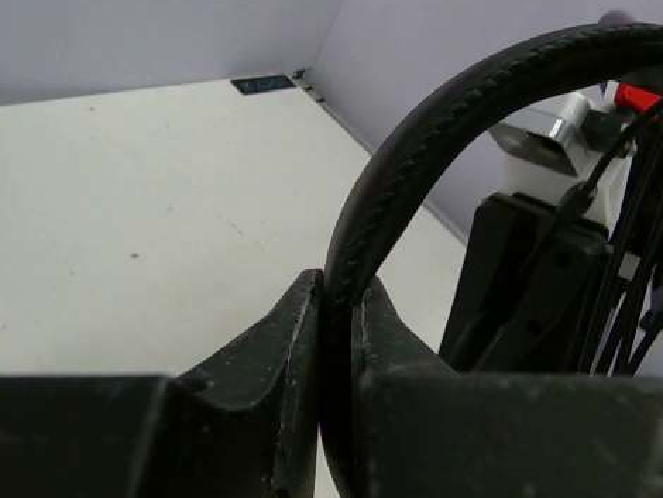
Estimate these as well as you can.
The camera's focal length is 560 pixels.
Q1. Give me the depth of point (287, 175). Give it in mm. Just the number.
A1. 681

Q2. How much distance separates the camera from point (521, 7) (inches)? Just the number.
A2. 26.0

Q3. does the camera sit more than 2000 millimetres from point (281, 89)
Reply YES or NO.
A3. NO.

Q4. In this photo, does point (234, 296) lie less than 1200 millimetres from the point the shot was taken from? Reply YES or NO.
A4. YES.

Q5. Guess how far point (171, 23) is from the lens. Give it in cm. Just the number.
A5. 63.8

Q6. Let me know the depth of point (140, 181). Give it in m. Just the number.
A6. 0.576

